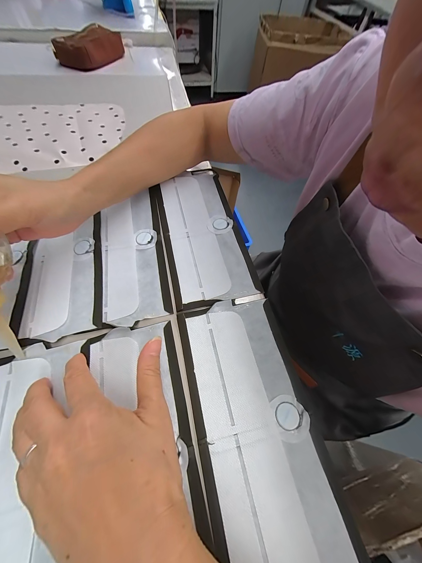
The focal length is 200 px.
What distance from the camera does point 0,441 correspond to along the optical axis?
0.572 ft

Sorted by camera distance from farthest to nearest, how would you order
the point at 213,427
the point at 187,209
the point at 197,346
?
the point at 187,209 > the point at 197,346 > the point at 213,427

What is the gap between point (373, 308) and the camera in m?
0.187

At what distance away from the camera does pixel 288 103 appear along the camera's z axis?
0.739 feet

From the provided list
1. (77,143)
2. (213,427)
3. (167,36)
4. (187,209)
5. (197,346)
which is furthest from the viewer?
(167,36)

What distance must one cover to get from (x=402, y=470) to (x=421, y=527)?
0.387ft

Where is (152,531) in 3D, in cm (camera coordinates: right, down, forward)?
(-3.0, 13.0, 10.5)

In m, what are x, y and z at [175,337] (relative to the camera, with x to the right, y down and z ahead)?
(-0.039, 0.062, 0.223)

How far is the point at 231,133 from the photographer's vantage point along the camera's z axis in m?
0.277

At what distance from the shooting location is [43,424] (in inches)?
5.53

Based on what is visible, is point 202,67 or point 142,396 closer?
point 142,396

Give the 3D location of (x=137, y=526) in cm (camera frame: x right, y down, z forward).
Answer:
(-3.8, 12.8, 10.5)

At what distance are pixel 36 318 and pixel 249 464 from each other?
0.260 m

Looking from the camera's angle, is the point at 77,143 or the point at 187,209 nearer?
the point at 187,209

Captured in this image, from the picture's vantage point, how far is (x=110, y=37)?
653 mm

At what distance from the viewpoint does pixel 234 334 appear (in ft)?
0.738

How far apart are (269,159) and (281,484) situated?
14.18 inches

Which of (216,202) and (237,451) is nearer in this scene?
(237,451)

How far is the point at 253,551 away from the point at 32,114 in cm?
77.1

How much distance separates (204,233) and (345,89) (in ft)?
0.665

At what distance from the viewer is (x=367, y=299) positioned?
7.44 inches

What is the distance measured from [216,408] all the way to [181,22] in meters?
2.646

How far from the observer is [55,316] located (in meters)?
0.227
